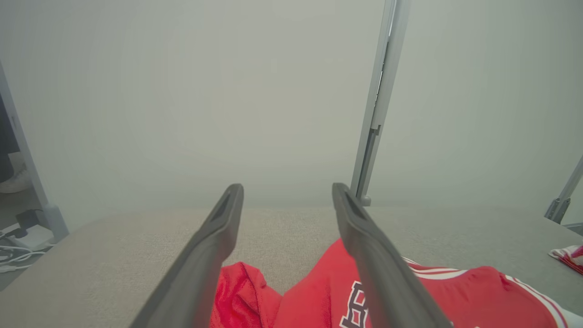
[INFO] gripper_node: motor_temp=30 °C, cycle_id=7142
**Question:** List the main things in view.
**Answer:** Gripper fingers, red clothing, pale panels, metal poles, white cables

**Question:** hey which is further back, pixel (142, 286) or pixel (234, 207)
**Answer:** Pixel (142, 286)

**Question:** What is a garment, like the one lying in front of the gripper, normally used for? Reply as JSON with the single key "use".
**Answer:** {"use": "wearing on the body"}

**Question:** In this image, is the point at (459, 298) over 15 cm away from the camera? (yes/no)
**Answer:** Yes

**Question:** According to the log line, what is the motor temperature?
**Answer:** 30 °C

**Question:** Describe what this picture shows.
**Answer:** Two grey gripper fingers reach toward crumpled red fabric with white markings on a grey surface, with pale panels and metal poles behind.

